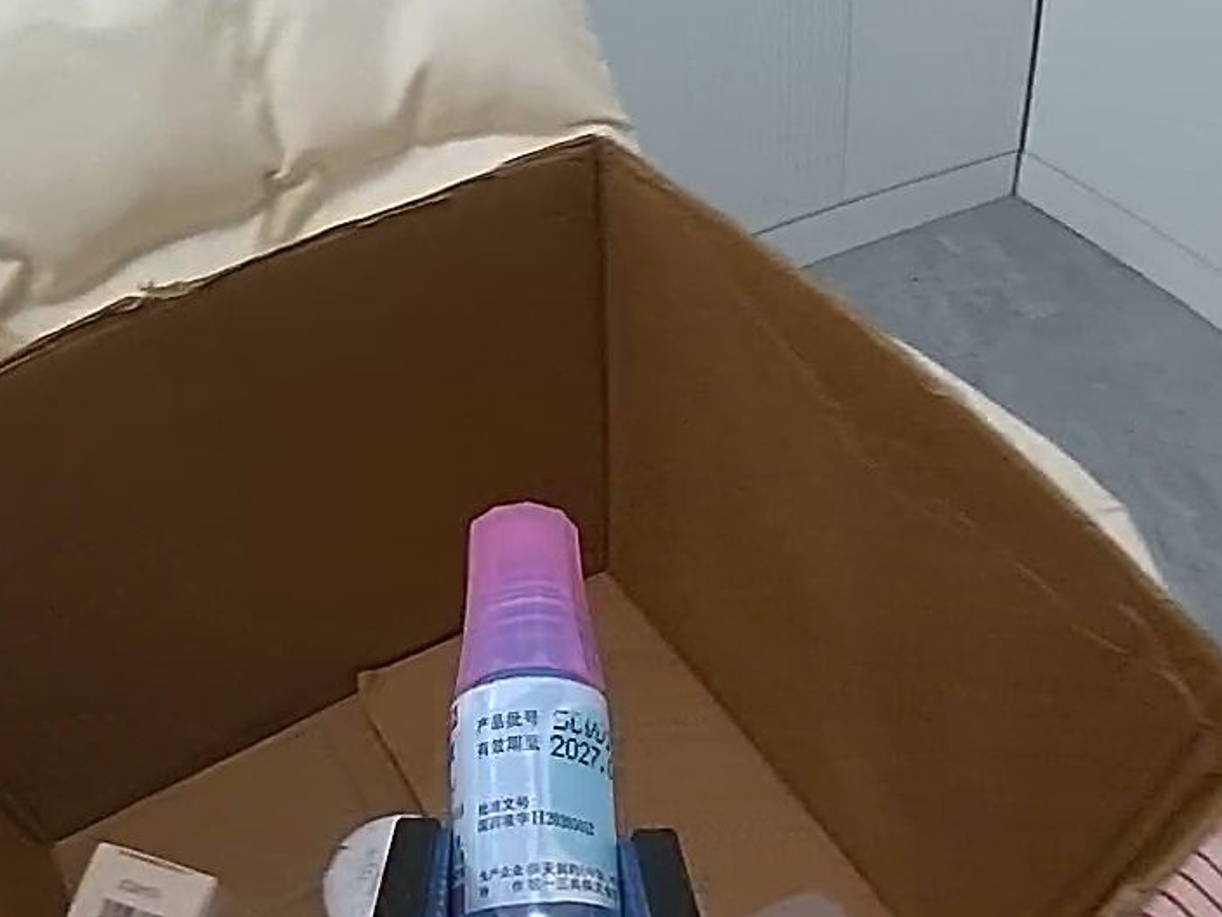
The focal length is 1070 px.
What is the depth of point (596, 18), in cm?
99.0
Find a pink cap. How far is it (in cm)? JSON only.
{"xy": [530, 620], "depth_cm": 13.1}
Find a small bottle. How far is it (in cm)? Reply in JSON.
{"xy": [530, 730], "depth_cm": 12.0}
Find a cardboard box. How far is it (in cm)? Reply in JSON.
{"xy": [896, 690], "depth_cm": 31.8}
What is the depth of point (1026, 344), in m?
1.222
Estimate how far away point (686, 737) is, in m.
0.434
